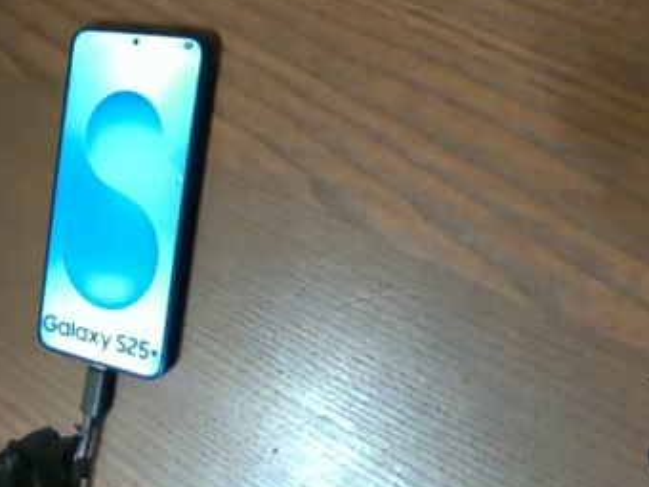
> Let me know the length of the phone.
15.8 centimetres
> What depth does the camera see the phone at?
28.1 centimetres
